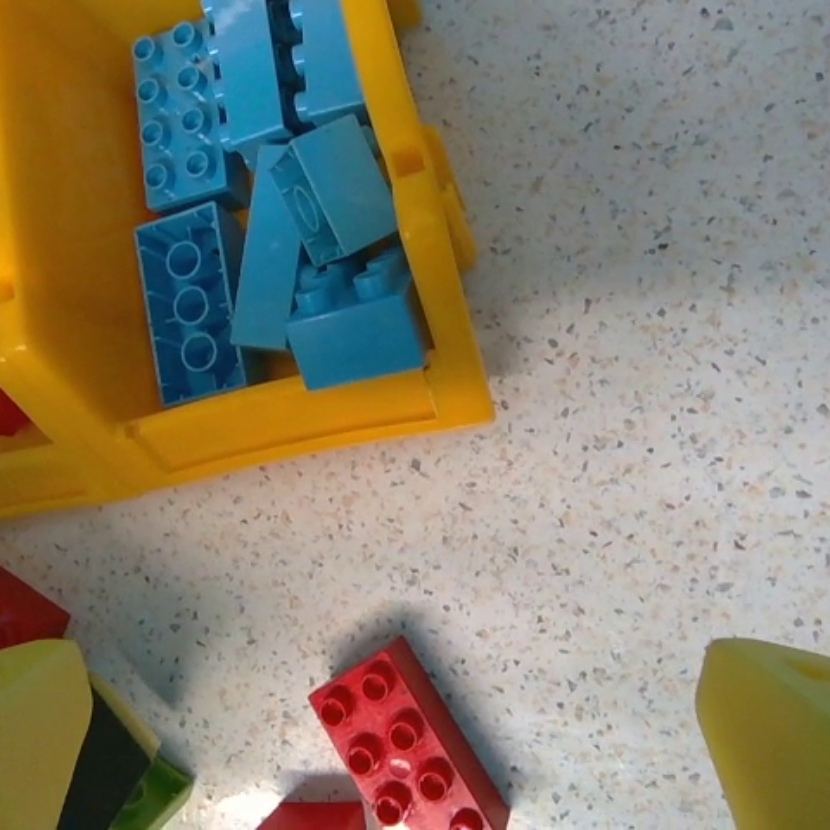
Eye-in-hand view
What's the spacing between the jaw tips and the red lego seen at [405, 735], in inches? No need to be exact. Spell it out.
five inches

